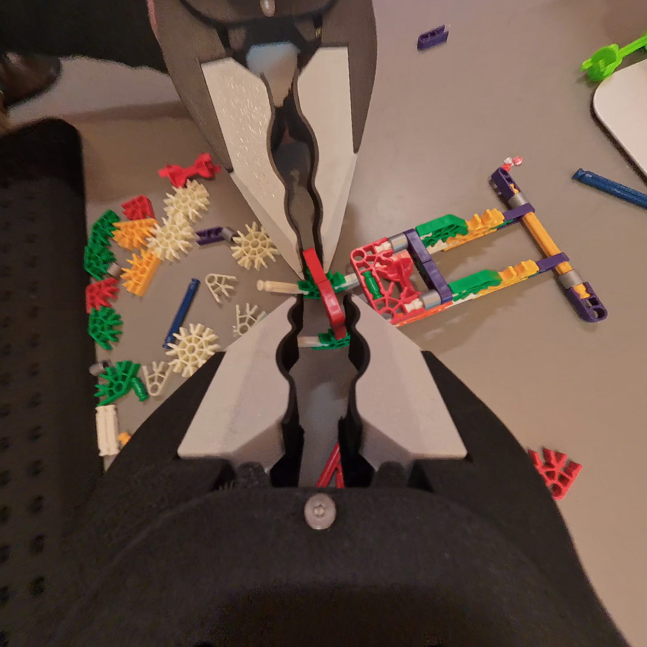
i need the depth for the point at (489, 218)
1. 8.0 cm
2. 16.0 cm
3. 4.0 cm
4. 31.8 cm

2. 16.0 cm

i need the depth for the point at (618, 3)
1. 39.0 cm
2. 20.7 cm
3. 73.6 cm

2. 20.7 cm

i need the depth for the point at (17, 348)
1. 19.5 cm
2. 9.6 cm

1. 19.5 cm

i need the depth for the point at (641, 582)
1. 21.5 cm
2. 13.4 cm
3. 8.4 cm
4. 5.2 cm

2. 13.4 cm

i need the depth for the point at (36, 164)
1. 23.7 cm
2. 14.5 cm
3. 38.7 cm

1. 23.7 cm

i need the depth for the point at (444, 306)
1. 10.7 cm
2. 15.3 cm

2. 15.3 cm

